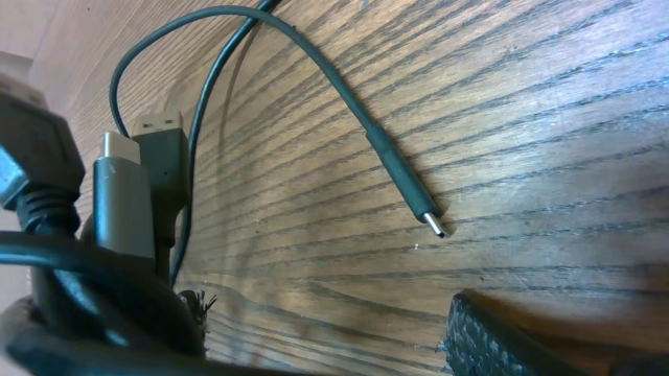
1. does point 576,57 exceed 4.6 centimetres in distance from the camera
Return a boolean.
True
